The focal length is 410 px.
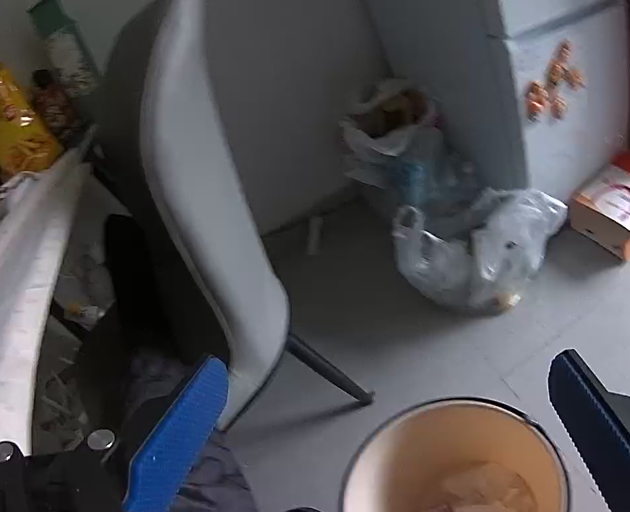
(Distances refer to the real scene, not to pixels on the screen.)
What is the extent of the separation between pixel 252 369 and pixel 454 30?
740 millimetres

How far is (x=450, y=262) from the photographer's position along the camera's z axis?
852 mm

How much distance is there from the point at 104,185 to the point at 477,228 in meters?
0.962

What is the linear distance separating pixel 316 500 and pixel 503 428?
1.793 feet

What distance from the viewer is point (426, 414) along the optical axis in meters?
0.420

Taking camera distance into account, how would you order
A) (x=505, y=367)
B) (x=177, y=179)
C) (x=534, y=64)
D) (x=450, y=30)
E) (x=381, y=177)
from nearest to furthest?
1. (x=177, y=179)
2. (x=534, y=64)
3. (x=450, y=30)
4. (x=505, y=367)
5. (x=381, y=177)

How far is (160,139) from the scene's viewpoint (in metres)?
0.374

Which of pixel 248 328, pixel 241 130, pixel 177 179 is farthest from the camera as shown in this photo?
pixel 241 130

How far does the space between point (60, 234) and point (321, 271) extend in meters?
0.865

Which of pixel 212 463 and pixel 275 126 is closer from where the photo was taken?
pixel 212 463

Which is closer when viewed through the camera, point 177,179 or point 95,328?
point 177,179

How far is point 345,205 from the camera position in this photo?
1378mm

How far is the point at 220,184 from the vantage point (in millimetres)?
484

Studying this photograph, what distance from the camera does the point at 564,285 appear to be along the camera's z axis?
0.846 metres

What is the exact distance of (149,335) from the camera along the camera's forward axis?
594 mm

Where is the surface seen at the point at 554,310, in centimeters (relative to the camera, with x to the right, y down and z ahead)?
(54.7, 13.4, 81.9)

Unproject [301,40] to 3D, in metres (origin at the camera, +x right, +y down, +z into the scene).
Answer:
(-0.055, -0.582, 1.004)

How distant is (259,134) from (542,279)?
2.848 feet

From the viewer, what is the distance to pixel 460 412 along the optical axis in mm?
416

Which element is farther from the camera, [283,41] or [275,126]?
[275,126]

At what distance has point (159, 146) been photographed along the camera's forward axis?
37.5 cm

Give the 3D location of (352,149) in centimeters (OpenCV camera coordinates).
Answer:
(8.9, -26.0, 97.2)

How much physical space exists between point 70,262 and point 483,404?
1.278 metres
